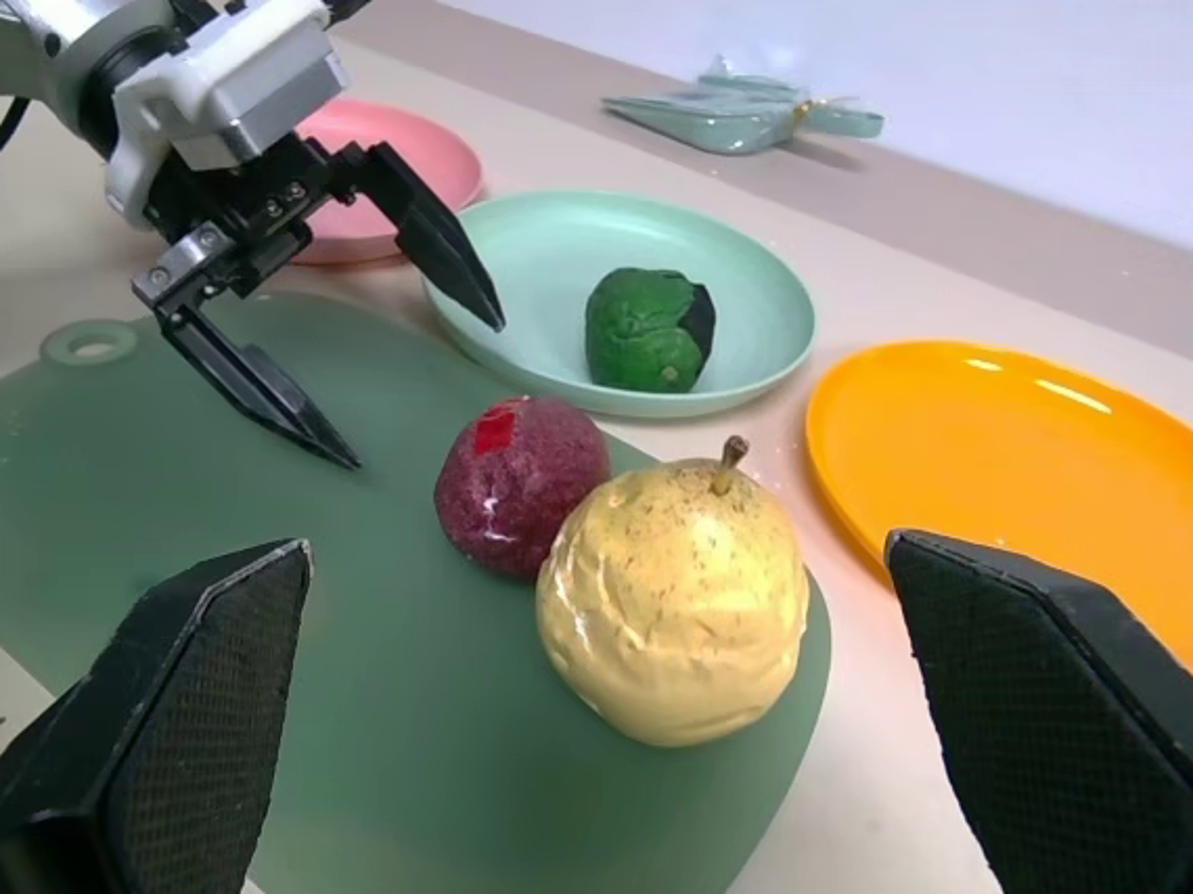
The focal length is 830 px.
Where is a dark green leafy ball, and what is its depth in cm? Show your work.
Location: (647, 319)
Endpoints: (587, 326), (713, 334)
Size in the image = √((713 − 587)² + (334 − 326)²) = 126 px
Real size ≈ 5.4 cm
Depth = focal length × real size / size in the image = 830 × 5.4 / 126 = 35.6 cm
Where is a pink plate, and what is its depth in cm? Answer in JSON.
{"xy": [453, 168], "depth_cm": 50.0}
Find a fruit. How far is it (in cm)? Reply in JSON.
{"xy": [672, 601], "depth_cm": 19.7}
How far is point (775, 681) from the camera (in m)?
0.21
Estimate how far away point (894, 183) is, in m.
0.62
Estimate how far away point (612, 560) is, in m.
0.20
